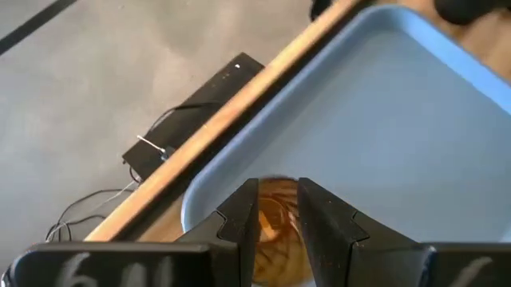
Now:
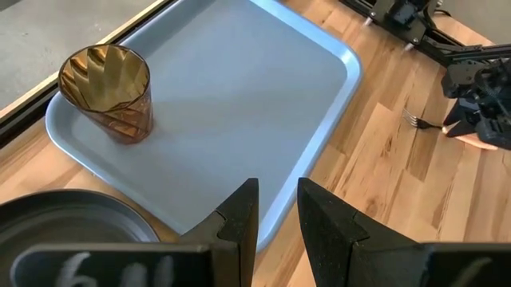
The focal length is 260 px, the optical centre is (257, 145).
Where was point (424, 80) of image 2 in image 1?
out of view
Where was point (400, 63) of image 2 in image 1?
out of view
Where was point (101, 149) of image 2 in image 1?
hidden
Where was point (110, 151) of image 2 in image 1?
hidden
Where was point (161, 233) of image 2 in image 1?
out of view
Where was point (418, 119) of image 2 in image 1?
out of view
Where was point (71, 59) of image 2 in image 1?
hidden
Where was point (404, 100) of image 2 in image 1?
out of view
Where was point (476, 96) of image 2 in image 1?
out of view
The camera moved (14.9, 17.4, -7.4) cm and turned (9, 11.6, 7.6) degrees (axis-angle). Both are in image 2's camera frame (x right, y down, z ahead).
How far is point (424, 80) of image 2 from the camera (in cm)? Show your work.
In image 1: out of view, so can't triangulate
Estimated depth ≈ 55.0 cm
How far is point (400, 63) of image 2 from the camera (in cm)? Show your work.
In image 1: out of view, so can't triangulate
Estimated depth ≈ 55.5 cm
